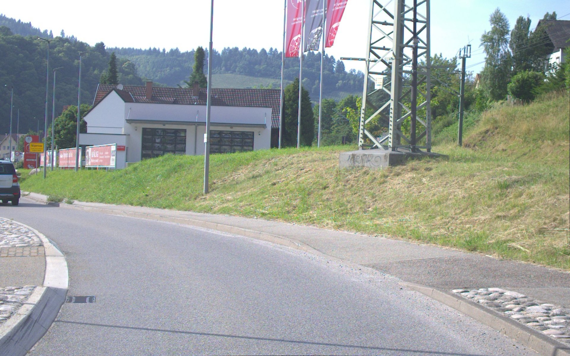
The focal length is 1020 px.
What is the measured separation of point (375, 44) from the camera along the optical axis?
1013 inches

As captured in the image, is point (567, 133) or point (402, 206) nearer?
point (402, 206)

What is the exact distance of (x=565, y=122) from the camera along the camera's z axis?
67.1 metres

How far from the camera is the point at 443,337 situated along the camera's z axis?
8.54 meters

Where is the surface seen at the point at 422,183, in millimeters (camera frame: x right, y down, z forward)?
(3087, 191, 22496)

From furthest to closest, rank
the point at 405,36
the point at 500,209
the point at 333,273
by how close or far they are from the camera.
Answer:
the point at 405,36 > the point at 500,209 > the point at 333,273

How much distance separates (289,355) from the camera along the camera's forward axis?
7751 millimetres

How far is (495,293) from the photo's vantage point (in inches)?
408

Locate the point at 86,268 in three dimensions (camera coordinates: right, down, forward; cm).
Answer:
(-261, 125, 1350)

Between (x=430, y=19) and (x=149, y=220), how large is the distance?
8.48 m

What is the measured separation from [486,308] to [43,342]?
408cm

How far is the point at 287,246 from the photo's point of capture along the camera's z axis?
17.4 m

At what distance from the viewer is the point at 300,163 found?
28811mm

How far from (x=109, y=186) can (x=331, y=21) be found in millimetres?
10706

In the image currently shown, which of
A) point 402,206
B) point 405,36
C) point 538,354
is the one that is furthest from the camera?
point 405,36

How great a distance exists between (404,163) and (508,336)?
15.8 m

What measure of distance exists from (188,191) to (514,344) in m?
23.5

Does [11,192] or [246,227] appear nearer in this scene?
[246,227]

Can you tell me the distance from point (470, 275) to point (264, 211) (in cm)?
1279

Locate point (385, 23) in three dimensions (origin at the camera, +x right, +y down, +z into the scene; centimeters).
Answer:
(257, -379, 2565)

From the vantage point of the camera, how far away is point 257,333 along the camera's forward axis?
337 inches

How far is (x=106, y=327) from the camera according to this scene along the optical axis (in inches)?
350

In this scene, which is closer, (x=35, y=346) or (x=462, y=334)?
(x=35, y=346)
